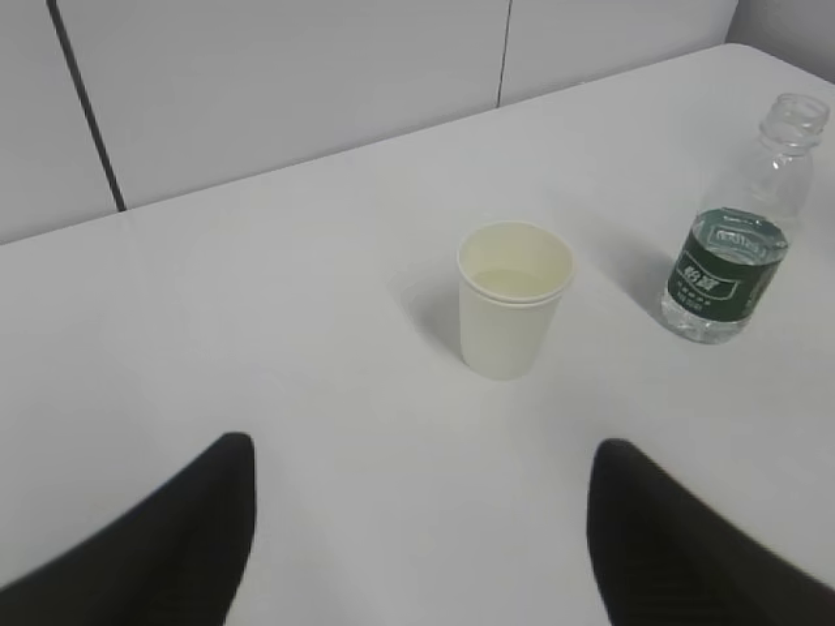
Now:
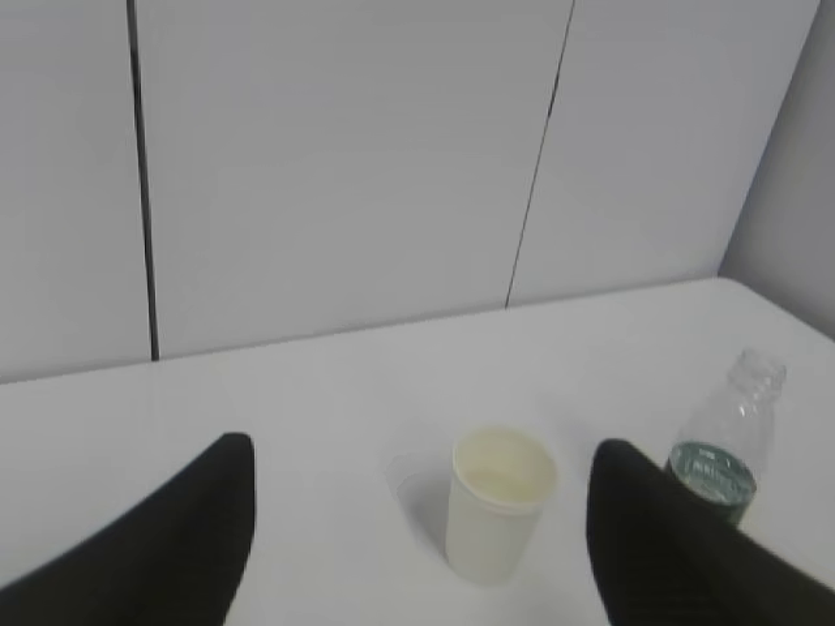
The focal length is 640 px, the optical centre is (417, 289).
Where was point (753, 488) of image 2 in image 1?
[784, 245]
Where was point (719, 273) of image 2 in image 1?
[727, 39]
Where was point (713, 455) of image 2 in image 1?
[738, 220]
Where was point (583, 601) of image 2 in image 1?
[607, 383]
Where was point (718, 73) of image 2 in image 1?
out of view
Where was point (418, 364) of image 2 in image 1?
[409, 176]
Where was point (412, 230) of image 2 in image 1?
[384, 19]
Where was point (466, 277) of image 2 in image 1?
[451, 72]
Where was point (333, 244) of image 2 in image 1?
[294, 46]
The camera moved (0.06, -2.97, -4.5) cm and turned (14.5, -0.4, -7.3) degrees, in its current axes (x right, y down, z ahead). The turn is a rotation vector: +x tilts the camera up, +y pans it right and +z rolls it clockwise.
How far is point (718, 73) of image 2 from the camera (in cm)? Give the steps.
Match in image 1: out of view, so can't triangulate
Depth ~ 74.7 cm
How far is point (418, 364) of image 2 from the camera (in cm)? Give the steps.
Match in image 1: (409, 176)
Lens distortion: small
Corrected for the turn = (409, 176) rotated by (-14.5, 0.4, 7.3) degrees = (418, 339)
Disparity in y = 339 - 364 = -25 px
Pixels from centre = 339 - 289 = 50 px
Depth = (focal length * move down - pixels from centre * move ahead) / disparity = (640 * (-2.97) - 50 * (-4.5)) / (-25) = (-1900.8 - (-225)) / (-25) = -1675.8 / (-25) = 67.0 cm
